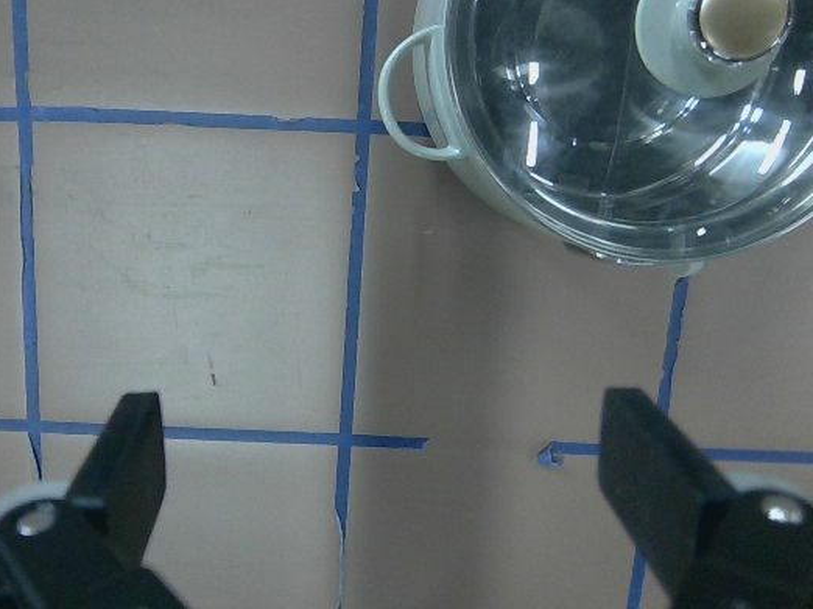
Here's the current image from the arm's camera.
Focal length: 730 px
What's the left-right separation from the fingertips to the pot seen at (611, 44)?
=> 0.159 m right, roughly.
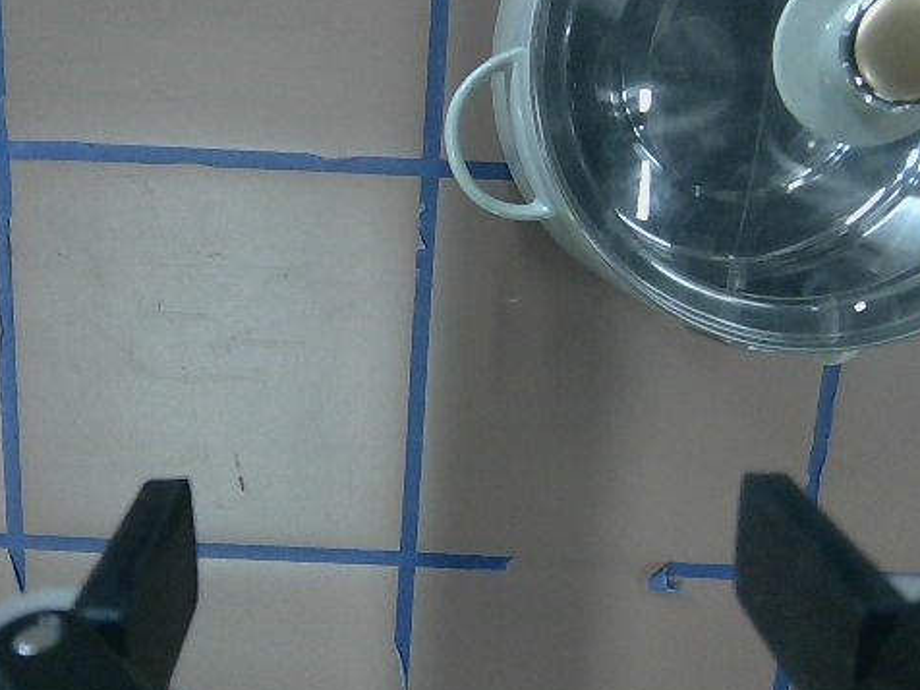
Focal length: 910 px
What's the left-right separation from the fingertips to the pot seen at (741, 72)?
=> 0.150 m right, roughly.
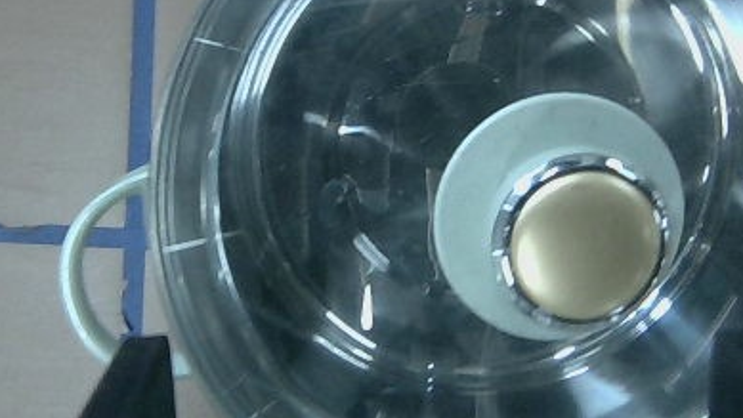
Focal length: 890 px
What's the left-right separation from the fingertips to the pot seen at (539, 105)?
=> 0.031 m right, roughly.
